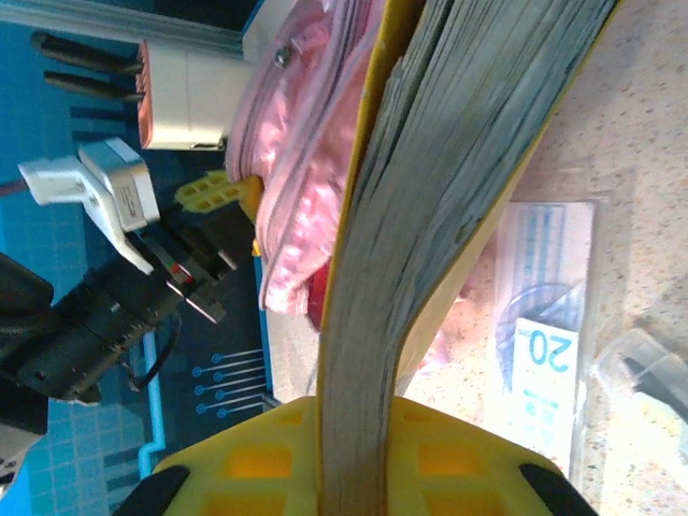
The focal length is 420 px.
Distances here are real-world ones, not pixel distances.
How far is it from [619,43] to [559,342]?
0.188m

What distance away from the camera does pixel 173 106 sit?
1.859 ft

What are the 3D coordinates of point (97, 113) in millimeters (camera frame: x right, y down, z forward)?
(-447, -268, 749)

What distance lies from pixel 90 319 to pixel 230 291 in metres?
0.587

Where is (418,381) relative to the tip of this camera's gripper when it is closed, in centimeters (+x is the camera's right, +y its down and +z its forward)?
(7.4, 8.8, 34.0)

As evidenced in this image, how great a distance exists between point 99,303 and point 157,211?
0.076 meters

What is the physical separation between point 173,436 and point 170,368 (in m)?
0.129

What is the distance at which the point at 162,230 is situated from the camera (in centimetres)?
28.0

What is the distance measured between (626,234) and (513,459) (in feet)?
0.789

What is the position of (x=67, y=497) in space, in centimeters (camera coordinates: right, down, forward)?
(-45.4, 38.3, 67.9)

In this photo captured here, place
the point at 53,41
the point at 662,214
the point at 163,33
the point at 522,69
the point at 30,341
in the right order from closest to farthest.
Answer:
the point at 522,69, the point at 662,214, the point at 30,341, the point at 53,41, the point at 163,33

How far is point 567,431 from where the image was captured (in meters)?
0.286

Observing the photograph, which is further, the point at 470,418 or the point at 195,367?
the point at 195,367

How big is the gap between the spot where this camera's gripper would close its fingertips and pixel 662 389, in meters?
0.235

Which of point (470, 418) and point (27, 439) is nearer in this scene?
point (27, 439)

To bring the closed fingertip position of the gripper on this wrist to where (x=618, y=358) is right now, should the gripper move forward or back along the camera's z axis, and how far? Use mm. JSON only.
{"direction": "forward", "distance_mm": 162}

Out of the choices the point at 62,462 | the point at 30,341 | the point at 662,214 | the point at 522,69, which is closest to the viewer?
the point at 522,69

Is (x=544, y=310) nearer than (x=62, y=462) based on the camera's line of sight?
Yes

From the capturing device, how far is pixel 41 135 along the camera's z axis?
70.7 cm

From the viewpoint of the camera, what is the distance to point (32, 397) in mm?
280

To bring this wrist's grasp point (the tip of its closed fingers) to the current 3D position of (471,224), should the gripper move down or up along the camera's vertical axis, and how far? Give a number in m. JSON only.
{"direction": "up", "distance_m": 0.040}

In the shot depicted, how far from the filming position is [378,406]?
0.066 meters

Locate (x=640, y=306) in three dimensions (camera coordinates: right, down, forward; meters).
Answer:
(0.175, 0.027, 0.248)

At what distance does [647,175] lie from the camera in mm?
239

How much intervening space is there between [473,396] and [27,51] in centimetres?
87.0

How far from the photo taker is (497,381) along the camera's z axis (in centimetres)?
34.2

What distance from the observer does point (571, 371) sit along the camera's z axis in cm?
27.8
